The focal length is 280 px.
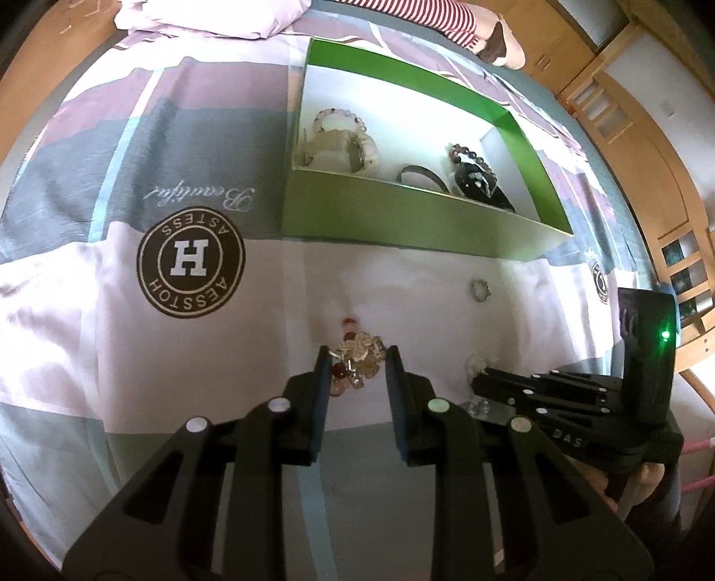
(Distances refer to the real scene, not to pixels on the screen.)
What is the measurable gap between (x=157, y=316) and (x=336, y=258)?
0.13 meters

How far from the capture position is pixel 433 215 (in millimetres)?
179

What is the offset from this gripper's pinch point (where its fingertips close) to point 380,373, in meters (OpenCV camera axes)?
(0.016, 0.026, 0.050)

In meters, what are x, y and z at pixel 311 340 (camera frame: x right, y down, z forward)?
(-0.030, 0.036, 0.174)

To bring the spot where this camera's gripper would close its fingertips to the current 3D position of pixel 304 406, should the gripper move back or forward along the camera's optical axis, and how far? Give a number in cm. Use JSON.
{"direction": "back", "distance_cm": 4.8}

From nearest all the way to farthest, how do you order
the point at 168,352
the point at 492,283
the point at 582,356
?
the point at 168,352 → the point at 492,283 → the point at 582,356

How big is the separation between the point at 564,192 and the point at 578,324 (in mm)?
295

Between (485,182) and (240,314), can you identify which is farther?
(485,182)

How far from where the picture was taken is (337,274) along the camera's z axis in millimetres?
196

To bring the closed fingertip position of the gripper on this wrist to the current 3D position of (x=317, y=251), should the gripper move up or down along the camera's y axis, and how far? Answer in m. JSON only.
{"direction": "up", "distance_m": 0.059}

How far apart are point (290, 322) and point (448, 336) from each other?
0.405 feet

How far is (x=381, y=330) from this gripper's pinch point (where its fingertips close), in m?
0.07

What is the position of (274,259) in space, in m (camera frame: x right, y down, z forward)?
(-0.057, -0.017, 0.184)

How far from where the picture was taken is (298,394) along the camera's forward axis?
89 mm

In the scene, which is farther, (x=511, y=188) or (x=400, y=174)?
(x=511, y=188)

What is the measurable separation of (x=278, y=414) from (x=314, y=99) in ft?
1.00

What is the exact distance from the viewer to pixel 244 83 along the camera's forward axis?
237 millimetres

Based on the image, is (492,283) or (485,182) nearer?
(492,283)

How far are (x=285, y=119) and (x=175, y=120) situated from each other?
11.6 cm

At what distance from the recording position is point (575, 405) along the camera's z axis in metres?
0.12

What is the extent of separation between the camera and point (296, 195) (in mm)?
148

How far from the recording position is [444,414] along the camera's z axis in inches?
2.91

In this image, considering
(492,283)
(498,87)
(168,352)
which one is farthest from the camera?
(498,87)

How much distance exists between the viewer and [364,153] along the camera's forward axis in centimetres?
19.6

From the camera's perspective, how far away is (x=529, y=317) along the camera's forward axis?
252mm

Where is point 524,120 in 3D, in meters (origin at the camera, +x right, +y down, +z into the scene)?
(0.414, -0.407, 0.498)
